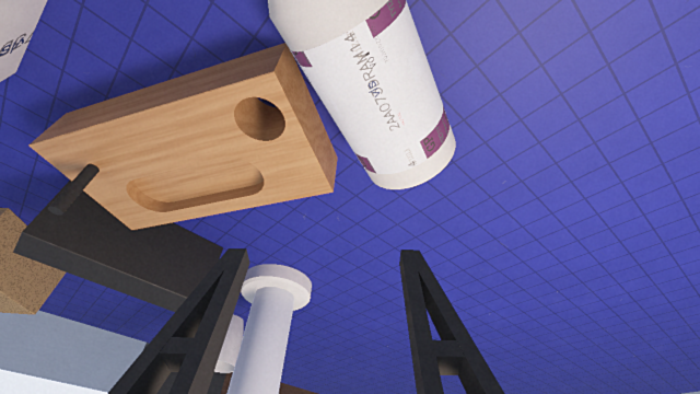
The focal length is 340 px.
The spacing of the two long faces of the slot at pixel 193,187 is 3.9 cm.
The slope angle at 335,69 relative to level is 14°.
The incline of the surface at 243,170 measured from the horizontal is 0°.
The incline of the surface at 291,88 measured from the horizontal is 90°.
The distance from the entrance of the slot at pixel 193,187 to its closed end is 1.2 cm.
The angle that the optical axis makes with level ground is 44°.
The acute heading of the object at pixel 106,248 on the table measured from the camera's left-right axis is 45°.
